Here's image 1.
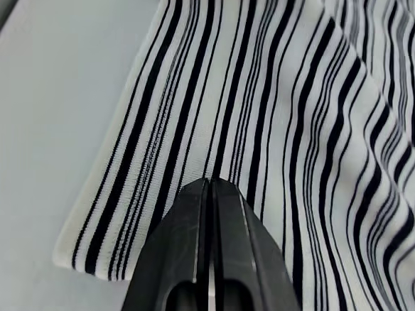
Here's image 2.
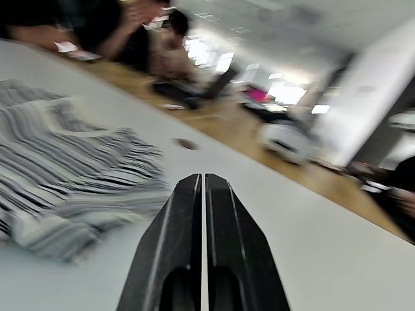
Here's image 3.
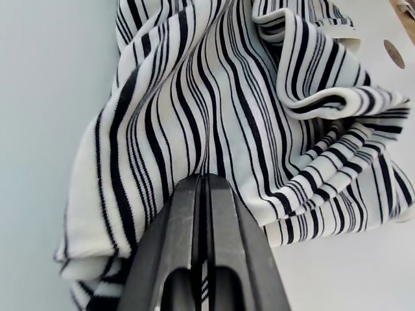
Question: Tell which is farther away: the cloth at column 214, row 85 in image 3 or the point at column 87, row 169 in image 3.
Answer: The cloth at column 214, row 85 in image 3.

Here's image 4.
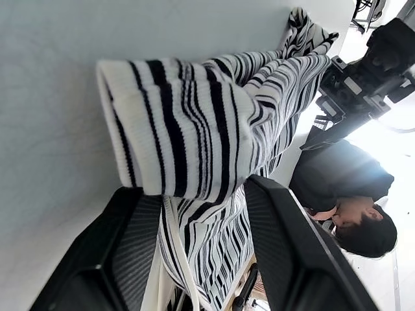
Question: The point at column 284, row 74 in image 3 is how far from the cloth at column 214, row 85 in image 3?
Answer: 4.3 cm.

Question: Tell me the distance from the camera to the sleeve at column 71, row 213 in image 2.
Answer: 16.9 cm.

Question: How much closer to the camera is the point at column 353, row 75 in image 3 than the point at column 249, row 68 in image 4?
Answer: 2.2 cm.

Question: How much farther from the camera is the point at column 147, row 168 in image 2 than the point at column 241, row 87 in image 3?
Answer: 14.5 cm.

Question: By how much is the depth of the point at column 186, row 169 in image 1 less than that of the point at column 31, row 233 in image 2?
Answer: 4.2 cm.

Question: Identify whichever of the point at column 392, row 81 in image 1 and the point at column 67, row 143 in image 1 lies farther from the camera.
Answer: The point at column 392, row 81 in image 1.

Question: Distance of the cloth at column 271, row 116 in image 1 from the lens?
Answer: 11.8 cm.

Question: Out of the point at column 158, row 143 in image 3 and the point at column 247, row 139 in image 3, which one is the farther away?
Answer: The point at column 247, row 139 in image 3.

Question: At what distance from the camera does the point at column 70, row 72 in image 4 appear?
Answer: 6.3 cm.

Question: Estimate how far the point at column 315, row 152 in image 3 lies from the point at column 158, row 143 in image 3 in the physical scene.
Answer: 8.3 cm.

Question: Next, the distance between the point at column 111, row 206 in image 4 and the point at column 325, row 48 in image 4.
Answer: 22.9 cm.

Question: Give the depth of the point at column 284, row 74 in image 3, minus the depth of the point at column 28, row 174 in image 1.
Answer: 2.4 cm.

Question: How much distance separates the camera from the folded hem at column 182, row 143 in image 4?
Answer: 6.8 cm.

